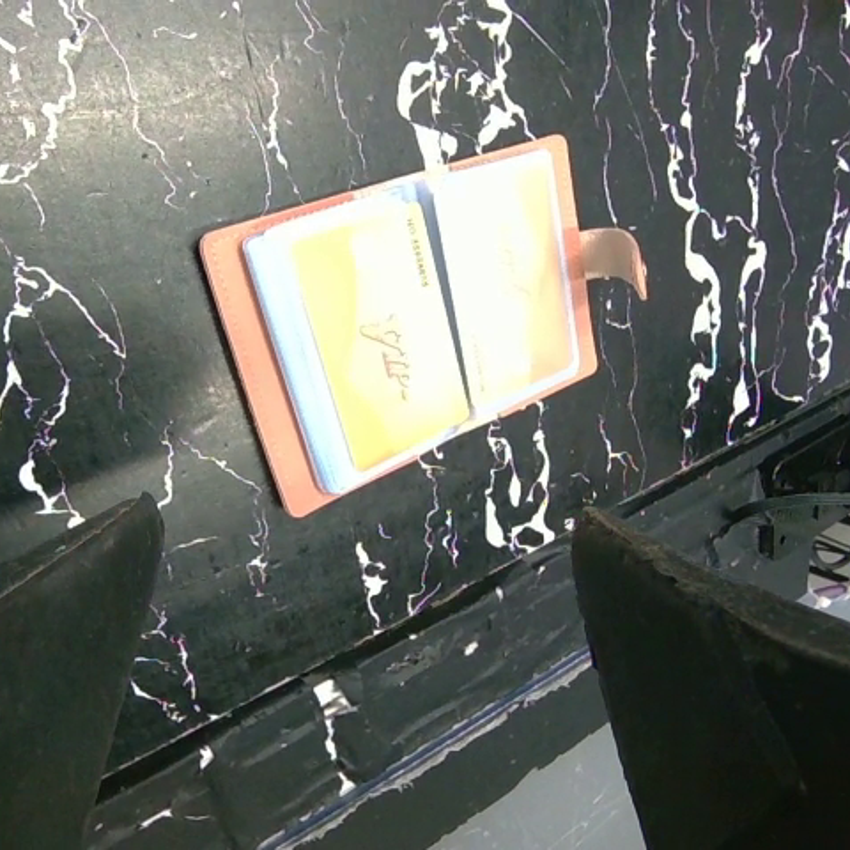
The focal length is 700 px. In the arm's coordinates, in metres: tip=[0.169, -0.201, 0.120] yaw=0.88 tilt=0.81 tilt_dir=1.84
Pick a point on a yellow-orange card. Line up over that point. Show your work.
Yellow-orange card: at (367, 270)
Spot straight below the gripper: (209, 422)
Gap right in the image ≈ 0.054 m
Gap up in the image ≈ 0.051 m
Image right, in the arm's axes = (cos(yaw), sin(yaw)) = (cos(0.88), sin(0.88)) = (0.637, 0.771)
Image up, in the arm's axes = (-sin(yaw), cos(yaw)) = (-0.771, 0.637)
Move = gap right × image right + gap up × image up = 0.054 × (0.637, 0.771) + 0.051 × (-0.771, 0.637) = (-0.005, 0.074) m
Goal = tip + move = (0.169, -0.201) + (-0.005, 0.074) = (0.164, -0.127) m
Distance to move = √((-0.005)² + 0.074²) = 0.074 m
Lined up before moving (within 0.02 m)? 0.074 ≥ 0.02, so no
